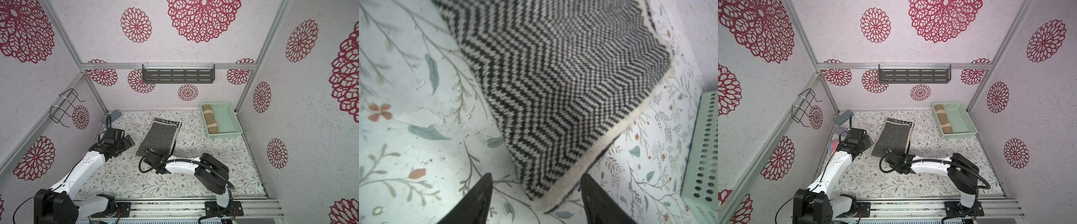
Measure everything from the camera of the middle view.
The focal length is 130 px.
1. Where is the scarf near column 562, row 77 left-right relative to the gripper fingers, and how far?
For the scarf near column 562, row 77: 1.2 inches to the right.
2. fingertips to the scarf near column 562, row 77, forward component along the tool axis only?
3.8 inches or so.
